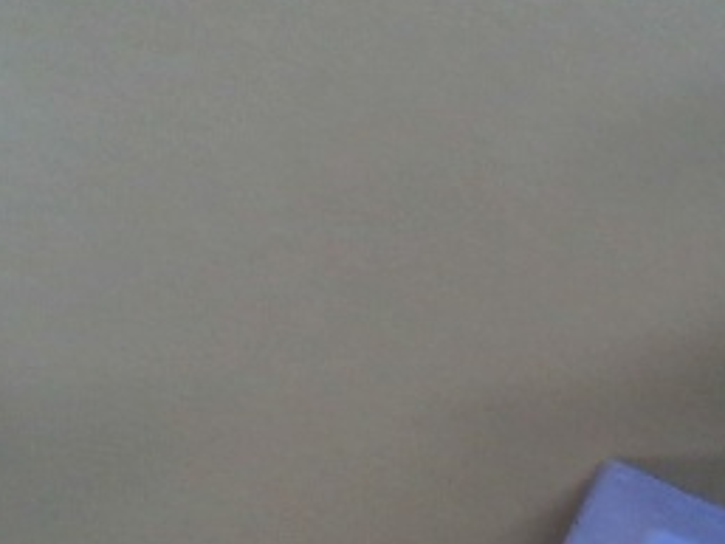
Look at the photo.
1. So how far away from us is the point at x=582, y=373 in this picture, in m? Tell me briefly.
Looking through the camera, the point at x=582, y=373 is about 0.35m away.
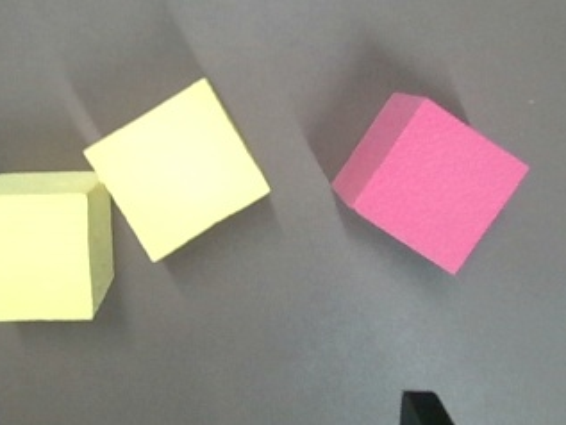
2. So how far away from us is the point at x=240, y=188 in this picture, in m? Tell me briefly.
Looking through the camera, the point at x=240, y=188 is about 0.31m away.
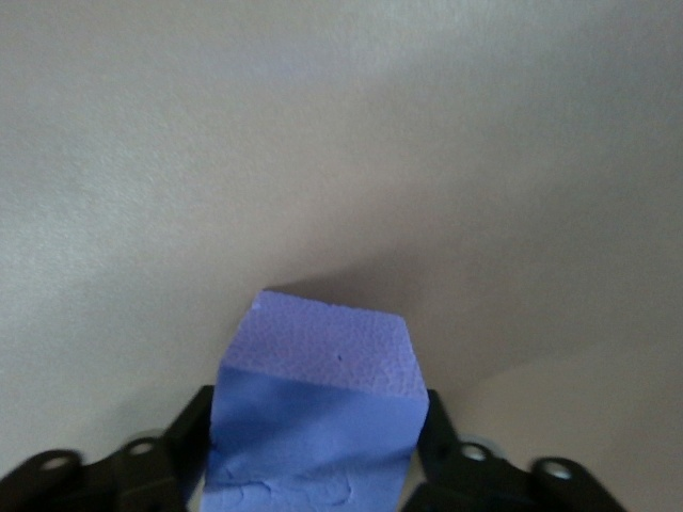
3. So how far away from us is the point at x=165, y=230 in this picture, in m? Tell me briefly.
Looking through the camera, the point at x=165, y=230 is about 0.16m away.
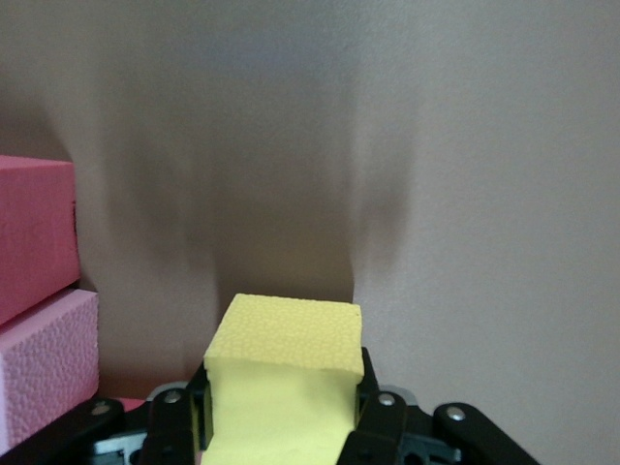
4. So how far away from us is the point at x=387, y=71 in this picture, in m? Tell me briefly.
Looking through the camera, the point at x=387, y=71 is about 0.16m away.
